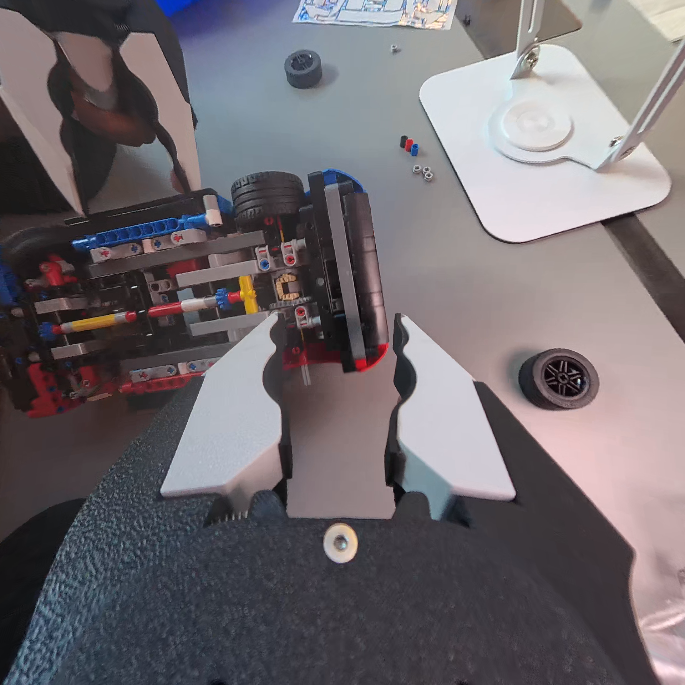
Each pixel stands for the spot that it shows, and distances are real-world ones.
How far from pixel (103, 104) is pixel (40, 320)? 158 millimetres
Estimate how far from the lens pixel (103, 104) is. 204 millimetres
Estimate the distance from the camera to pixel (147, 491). 61 millimetres
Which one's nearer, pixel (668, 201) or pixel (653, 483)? pixel (653, 483)
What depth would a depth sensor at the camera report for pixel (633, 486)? 196 millimetres
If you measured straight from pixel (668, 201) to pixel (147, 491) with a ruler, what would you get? 412 millimetres
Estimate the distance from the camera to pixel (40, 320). 193 millimetres
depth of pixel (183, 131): 188 millimetres
